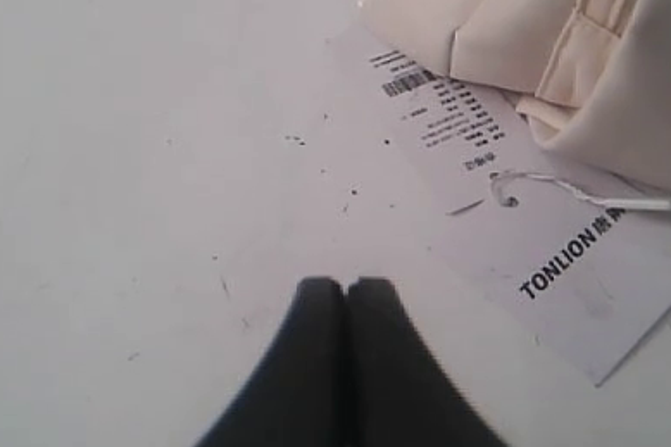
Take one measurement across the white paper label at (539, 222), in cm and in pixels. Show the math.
Physical size ≈ 13.4 cm
Opposite edges: (358, 88), (663, 314)
Size in the image = sqrt((663 - 358)^2 + (314 - 88)^2) = 380 px
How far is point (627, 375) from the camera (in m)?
0.227
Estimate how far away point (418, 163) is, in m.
0.291
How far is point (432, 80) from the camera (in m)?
0.324
